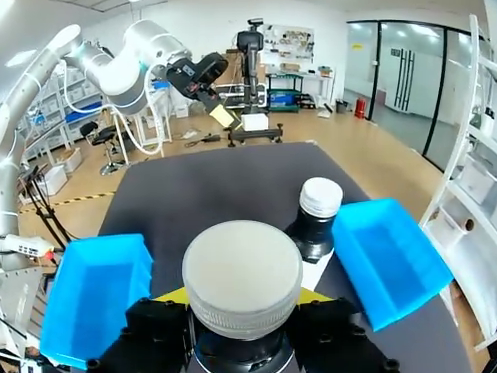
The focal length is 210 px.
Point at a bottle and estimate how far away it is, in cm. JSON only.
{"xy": [320, 197], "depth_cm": 18.5}
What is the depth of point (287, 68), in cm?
361.6
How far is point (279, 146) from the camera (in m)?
0.717
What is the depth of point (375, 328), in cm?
24.7
